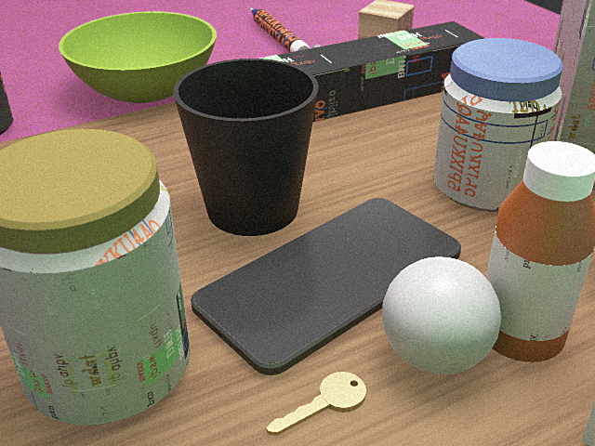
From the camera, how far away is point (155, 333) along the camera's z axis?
30.9 cm

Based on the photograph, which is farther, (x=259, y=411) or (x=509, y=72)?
(x=509, y=72)

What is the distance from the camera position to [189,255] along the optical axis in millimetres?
429

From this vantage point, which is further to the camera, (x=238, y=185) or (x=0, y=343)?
(x=238, y=185)

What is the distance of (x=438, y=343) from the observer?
1.041ft

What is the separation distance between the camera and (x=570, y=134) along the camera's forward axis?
0.464 meters

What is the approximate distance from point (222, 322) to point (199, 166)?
0.337 feet

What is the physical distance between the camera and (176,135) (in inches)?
21.70

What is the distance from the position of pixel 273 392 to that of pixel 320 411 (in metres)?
0.026

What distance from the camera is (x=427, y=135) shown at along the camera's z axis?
54.8 cm

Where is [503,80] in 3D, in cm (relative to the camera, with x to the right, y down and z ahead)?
(11.9, -8.2, 40.7)

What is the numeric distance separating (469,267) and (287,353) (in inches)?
3.87

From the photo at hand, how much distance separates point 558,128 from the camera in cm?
48.8

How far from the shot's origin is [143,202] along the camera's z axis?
28.0 cm

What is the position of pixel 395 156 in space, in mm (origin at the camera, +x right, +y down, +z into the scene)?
(73, -49, 522)

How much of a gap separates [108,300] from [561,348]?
0.743 feet

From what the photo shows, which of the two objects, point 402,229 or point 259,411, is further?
point 402,229
